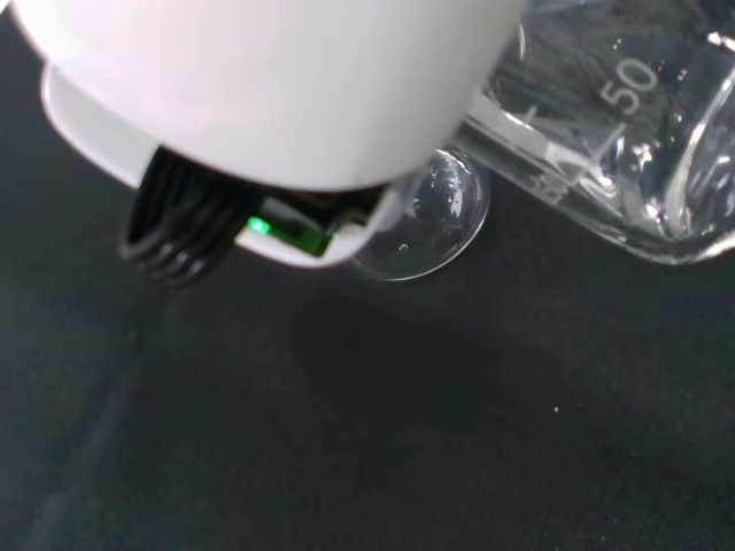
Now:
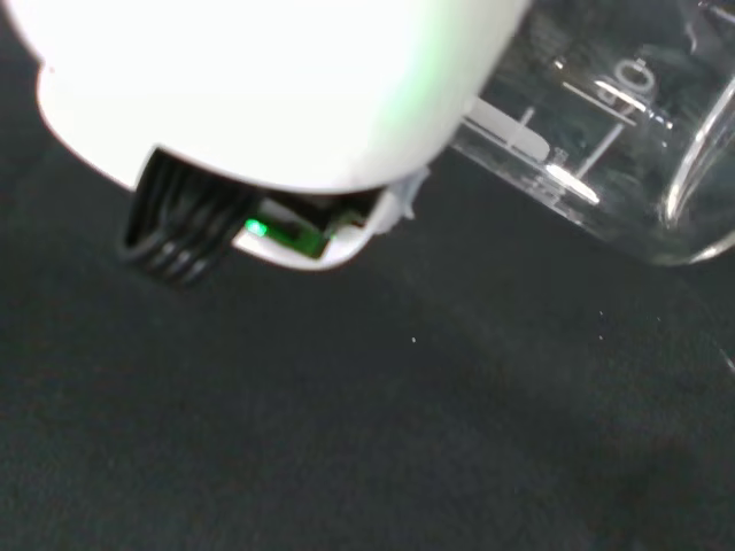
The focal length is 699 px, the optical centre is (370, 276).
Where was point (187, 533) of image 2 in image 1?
out of view
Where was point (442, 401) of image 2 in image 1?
[602, 482]
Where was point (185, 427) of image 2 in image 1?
[319, 528]
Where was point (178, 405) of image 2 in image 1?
[311, 504]
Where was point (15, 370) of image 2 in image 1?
[164, 478]
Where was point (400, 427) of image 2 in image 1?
[553, 517]
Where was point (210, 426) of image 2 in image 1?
[344, 526]
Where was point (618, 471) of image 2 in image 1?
out of view
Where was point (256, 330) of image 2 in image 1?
[385, 416]
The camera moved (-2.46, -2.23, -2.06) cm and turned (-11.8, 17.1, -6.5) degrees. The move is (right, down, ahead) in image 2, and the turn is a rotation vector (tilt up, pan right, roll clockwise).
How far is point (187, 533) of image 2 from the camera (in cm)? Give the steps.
Same point in image 1: out of view, so can't triangulate
Depth ~ 21.9 cm
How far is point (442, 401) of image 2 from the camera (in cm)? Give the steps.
Same point in image 1: (602, 482)
Lens distortion: small
Corrected for the turn = (602, 482) rotated by (11.8, -17.1, 6.5) degrees = (366, 337)
Parallax in x = 366 - 442 = -76 px
Pixels from centre = 366 - 370 = -4 px
Depth = (focal length * move right - pixels from centre * move ahead) / parallax = (699 * (-2.46) - (-4) * (-2.06)) / (-76) = (-1719.54 - 8.24) / (-76) = -1727.78 / (-76) = 22.7 cm
